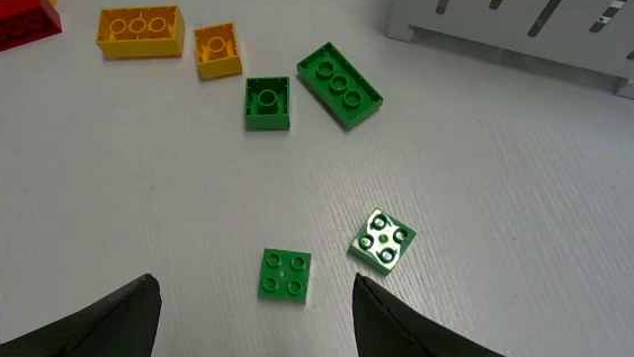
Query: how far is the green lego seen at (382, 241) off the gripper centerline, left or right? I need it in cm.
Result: That's 7.6 cm right.
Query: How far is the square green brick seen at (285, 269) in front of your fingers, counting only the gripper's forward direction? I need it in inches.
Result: 3.3 in from the fingertips.
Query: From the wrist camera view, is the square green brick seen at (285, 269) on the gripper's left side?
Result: No.
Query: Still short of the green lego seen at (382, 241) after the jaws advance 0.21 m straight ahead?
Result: No.
